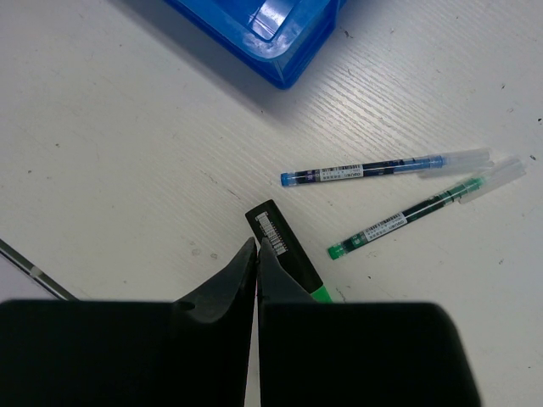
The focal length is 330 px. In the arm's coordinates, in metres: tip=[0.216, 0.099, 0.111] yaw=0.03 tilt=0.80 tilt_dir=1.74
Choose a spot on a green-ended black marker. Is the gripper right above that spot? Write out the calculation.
Green-ended black marker: at (268, 224)
Going straight down, the gripper lands at: (280, 220)
Error right in the image: about -0.009 m
Error up in the image: about -0.004 m
Image right, in the arm's axes = (cos(yaw), sin(yaw)) = (cos(0.03), sin(0.03)) = (1.000, 0.030)
Image up, in the arm's axes = (-sin(yaw), cos(yaw)) = (-0.030, 1.000)
Move = error right * image right + error up * image up = -0.009 * (1.000, 0.030) + (-0.004) * (-0.030, 1.000) = (-0.009, -0.004) m
New position = tip + move = (0.216, 0.099) + (-0.009, -0.004) = (0.207, 0.095) m
Distance to move = sqrt((-0.009)^2 + (-0.004)^2) = 0.010 m
Lined up (within 0.02 m)? 0.010 < 0.02, so yes
